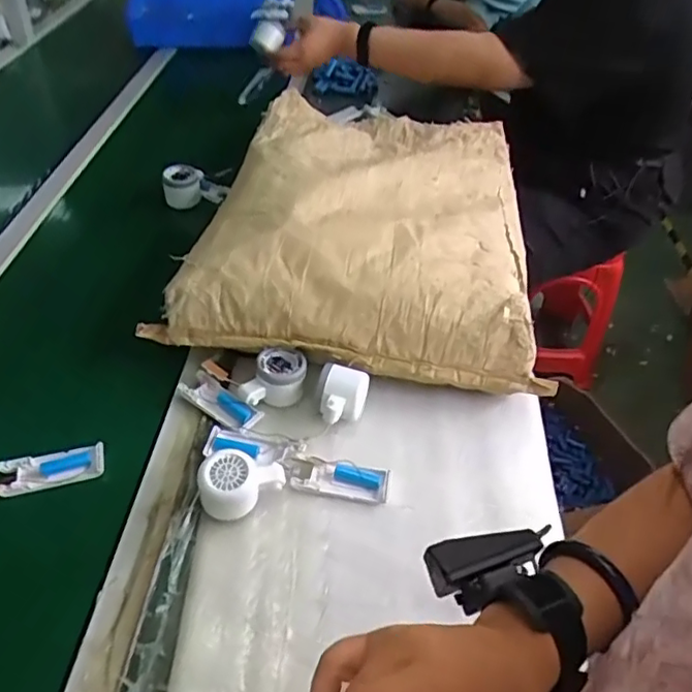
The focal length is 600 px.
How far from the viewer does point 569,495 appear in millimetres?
1417

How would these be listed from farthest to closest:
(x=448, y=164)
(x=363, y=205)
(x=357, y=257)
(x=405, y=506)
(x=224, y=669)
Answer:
(x=448, y=164) > (x=363, y=205) > (x=357, y=257) > (x=405, y=506) > (x=224, y=669)

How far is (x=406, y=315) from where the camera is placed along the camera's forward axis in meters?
0.697

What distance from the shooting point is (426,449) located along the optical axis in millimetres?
712

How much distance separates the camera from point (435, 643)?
30.1cm

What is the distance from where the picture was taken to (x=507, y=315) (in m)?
0.697

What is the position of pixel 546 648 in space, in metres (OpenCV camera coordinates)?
(0.106, 0.160, 0.319)

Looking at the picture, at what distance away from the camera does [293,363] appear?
2.299 feet

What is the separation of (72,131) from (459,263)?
3.954ft

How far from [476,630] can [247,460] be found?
0.326 meters

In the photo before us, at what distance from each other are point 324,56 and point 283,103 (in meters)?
0.137

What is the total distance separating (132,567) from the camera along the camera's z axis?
56.9cm

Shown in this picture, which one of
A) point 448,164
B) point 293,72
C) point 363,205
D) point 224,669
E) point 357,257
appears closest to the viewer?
point 224,669

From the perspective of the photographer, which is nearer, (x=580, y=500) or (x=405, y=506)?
(x=405, y=506)

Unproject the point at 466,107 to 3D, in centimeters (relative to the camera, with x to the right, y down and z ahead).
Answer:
(27.3, -54.1, 137.0)

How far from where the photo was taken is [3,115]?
1.474 meters

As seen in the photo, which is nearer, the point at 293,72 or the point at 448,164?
the point at 448,164

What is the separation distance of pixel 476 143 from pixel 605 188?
1.361ft

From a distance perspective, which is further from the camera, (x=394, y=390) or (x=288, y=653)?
(x=394, y=390)

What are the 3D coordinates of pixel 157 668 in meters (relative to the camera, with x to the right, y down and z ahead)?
(-0.161, 0.275, 0.514)

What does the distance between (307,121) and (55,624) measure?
2.775 feet

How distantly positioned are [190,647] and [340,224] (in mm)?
487

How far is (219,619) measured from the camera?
1.773ft
